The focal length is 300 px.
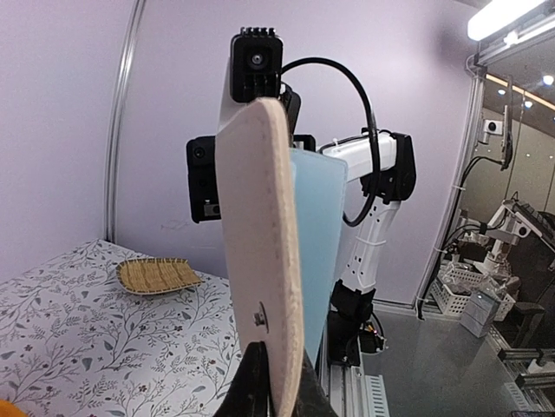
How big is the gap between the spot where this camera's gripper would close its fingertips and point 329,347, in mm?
557

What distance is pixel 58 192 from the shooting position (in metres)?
0.662

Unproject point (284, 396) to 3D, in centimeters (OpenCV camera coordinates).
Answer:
(0.2, 4.9, 6.5)

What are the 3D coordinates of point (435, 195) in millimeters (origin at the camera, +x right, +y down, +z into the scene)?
(442, -23, 729)

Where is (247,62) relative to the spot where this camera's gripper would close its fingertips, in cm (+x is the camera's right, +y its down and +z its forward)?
(-1.9, -14.8, 9.1)

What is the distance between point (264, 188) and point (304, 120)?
2.382ft

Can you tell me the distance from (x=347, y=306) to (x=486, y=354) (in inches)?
18.09

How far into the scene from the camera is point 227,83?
0.200m

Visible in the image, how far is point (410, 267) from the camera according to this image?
780mm

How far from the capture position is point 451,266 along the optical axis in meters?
0.900

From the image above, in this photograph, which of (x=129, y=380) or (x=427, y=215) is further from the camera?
(x=427, y=215)

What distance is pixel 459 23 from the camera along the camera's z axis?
61.4 cm

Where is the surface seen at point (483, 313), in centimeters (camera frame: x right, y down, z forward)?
(58.9, 30.7, 65.1)

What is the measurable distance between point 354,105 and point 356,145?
1.208ft

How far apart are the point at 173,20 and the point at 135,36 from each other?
143 mm

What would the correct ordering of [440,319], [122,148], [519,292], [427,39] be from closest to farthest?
1. [427,39]
2. [440,319]
3. [122,148]
4. [519,292]

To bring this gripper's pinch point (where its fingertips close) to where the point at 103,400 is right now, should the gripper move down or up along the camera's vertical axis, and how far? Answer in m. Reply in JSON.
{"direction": "down", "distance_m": 0.250}

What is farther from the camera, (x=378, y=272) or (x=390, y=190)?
(x=378, y=272)

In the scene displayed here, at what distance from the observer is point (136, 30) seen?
767 millimetres

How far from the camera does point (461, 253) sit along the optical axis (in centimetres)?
113.0

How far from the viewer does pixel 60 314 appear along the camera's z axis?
1.563 feet

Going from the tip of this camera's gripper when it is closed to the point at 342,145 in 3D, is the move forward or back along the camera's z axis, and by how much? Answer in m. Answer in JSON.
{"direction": "forward", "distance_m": 0.315}

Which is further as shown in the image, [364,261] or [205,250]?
[205,250]

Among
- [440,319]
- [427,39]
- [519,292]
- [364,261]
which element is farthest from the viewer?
[519,292]

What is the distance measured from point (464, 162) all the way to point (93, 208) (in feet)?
3.645

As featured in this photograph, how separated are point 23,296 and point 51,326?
0.445 feet

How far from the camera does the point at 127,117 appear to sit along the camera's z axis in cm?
83.4
